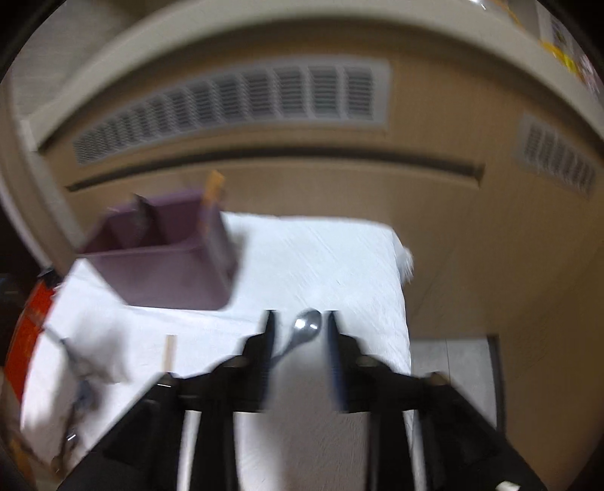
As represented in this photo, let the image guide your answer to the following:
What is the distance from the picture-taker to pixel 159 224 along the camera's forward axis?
0.25 metres

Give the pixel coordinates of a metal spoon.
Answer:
(309, 325)

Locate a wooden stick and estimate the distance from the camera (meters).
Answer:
(168, 353), 0.232 meters

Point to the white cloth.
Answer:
(339, 264)

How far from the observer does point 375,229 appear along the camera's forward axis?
1.099ft

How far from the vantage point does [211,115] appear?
0.781 feet

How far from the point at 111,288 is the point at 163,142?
220mm

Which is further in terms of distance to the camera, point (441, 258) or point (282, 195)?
point (441, 258)

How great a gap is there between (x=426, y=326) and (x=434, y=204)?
0.41 meters

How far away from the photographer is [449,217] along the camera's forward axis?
0.29 metres

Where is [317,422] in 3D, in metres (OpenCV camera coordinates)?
(0.015, 0.158, 0.179)

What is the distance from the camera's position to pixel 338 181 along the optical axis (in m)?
0.29

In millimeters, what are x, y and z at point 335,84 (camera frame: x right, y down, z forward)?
(36, -184, 197)

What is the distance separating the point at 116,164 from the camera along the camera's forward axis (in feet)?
0.98

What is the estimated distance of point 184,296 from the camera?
9.52 inches

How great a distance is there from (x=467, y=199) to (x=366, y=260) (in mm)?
179

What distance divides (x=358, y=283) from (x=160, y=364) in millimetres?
267

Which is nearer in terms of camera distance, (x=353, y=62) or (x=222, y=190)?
(x=353, y=62)

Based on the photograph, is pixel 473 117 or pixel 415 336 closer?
pixel 473 117

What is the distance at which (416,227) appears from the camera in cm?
31.8
